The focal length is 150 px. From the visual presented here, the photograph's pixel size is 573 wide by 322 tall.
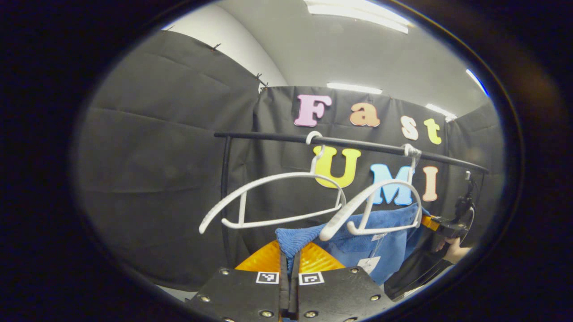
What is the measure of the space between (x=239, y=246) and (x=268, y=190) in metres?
0.576

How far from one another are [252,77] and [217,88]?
52.9cm

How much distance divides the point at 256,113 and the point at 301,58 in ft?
7.084

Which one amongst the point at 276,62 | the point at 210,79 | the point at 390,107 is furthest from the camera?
the point at 276,62

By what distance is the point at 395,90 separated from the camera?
2.153m

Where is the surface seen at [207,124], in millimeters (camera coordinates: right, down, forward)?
(-500, -281, 773)

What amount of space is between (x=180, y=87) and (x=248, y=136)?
65.9 cm

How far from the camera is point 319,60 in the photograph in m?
2.041

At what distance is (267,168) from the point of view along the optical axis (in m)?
1.032

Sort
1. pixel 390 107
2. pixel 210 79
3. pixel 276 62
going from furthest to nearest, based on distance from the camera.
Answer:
pixel 276 62, pixel 390 107, pixel 210 79

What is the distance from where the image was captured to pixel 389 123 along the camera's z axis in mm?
905

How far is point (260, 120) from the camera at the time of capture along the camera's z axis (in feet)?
3.726

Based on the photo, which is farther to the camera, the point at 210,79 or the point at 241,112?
the point at 241,112

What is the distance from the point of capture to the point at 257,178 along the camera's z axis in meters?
1.029

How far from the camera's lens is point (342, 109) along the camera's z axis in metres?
1.054

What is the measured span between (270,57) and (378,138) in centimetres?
267.1

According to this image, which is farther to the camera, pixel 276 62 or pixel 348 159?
pixel 276 62

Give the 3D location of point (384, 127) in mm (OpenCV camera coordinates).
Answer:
(789, -328, 915)

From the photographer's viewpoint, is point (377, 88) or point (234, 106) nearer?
point (234, 106)

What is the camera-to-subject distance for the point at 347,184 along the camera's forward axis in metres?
0.917

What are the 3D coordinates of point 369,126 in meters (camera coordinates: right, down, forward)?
(0.655, -0.328, 0.964)

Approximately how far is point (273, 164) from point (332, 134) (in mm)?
527

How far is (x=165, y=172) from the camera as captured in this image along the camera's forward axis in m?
0.520
